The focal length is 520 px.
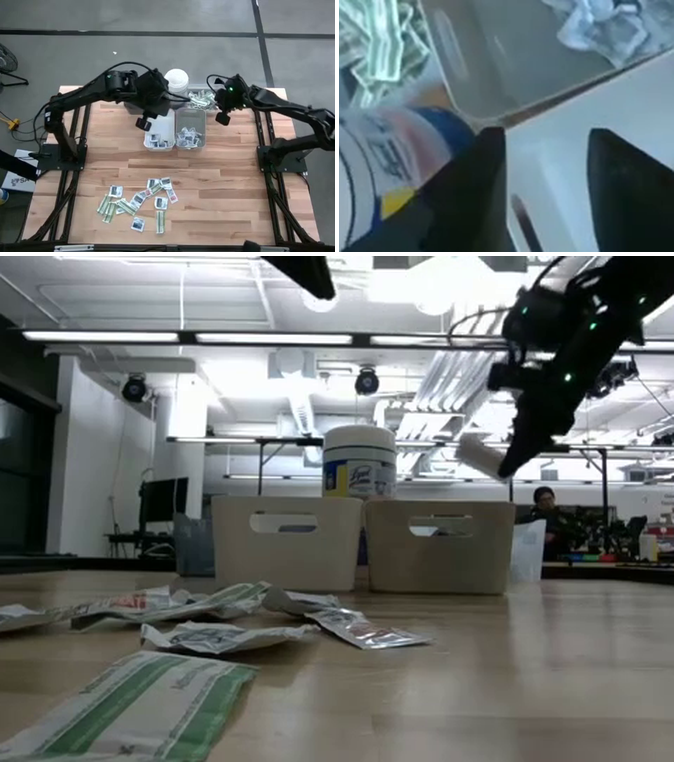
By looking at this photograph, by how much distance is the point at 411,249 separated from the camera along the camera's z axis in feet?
0.20

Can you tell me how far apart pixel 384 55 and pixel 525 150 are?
147 millimetres

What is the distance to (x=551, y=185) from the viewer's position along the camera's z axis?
41.8cm

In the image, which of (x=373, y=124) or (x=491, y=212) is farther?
(x=373, y=124)

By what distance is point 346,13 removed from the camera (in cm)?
44.3

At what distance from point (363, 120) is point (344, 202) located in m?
0.07

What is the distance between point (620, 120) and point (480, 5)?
0.15m

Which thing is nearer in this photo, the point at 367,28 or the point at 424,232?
the point at 424,232

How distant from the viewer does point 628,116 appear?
0.39m

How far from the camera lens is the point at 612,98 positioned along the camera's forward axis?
0.37 meters

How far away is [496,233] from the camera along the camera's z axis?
0.259 ft

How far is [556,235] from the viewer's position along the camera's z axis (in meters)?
0.40

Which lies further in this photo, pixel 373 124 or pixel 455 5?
pixel 455 5

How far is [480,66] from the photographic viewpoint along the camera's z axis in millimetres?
415

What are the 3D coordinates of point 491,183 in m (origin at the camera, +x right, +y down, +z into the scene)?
(-0.002, 0.009, 0.080)

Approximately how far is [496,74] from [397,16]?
0.309ft

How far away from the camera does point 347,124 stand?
0.31 meters

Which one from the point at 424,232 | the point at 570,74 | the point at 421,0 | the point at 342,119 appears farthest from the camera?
the point at 570,74

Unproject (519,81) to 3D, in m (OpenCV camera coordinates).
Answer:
(0.011, -0.037, 0.427)

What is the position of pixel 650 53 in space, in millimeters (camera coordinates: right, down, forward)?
(105, -53, 375)

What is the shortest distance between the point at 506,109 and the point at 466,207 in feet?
1.07

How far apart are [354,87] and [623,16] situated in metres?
0.25

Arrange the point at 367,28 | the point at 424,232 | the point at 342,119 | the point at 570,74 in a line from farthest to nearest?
the point at 367,28
the point at 570,74
the point at 342,119
the point at 424,232
